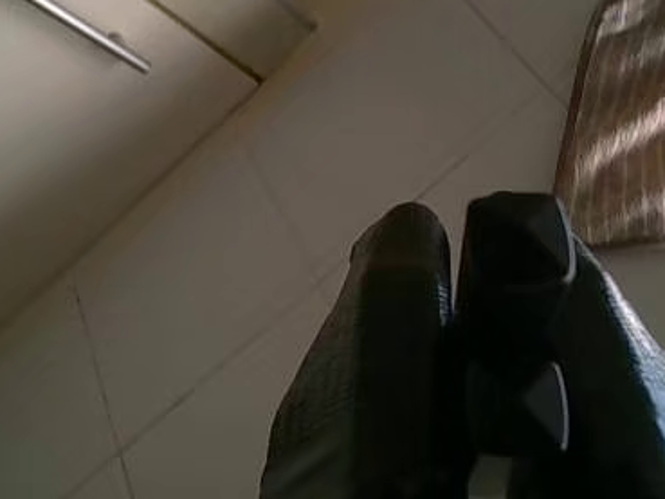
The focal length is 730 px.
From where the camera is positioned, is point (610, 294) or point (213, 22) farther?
point (213, 22)

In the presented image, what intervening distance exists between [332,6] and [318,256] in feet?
0.856

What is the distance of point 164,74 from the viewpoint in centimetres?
67.8

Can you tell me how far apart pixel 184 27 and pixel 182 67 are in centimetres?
4.6

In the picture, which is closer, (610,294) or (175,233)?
(610,294)

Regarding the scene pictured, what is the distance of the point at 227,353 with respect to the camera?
2.218 ft

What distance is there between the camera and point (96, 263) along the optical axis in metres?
0.840

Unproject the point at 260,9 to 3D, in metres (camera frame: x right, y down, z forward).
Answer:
(-0.067, -0.222, 0.665)

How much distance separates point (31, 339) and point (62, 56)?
38.2 centimetres

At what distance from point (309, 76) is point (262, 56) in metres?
0.050

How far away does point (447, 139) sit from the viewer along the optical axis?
590mm

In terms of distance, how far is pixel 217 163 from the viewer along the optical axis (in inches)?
29.89

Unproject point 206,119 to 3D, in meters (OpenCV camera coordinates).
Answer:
(-0.128, -0.133, 0.749)

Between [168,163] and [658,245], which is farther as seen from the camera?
[168,163]

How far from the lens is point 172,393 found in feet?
2.328

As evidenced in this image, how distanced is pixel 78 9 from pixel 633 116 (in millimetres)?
435

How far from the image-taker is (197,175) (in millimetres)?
773

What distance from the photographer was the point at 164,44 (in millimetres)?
648

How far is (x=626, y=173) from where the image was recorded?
0.478 metres

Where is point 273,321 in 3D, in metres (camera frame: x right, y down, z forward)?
(-0.051, 0.061, 0.653)

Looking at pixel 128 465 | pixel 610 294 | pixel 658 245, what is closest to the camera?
pixel 610 294

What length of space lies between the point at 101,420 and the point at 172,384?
10.4 centimetres

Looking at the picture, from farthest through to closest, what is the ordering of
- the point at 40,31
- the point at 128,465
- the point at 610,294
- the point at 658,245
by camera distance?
the point at 128,465
the point at 40,31
the point at 658,245
the point at 610,294
